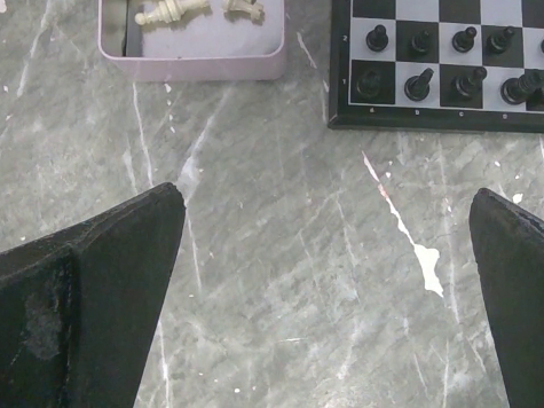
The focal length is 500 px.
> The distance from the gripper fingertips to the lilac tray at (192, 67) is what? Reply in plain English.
It measures 20.7 centimetres.
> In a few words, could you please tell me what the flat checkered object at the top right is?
A black and white chessboard
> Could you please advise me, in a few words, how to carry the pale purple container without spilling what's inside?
Keep it level and steady
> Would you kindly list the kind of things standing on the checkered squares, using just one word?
Chessmen
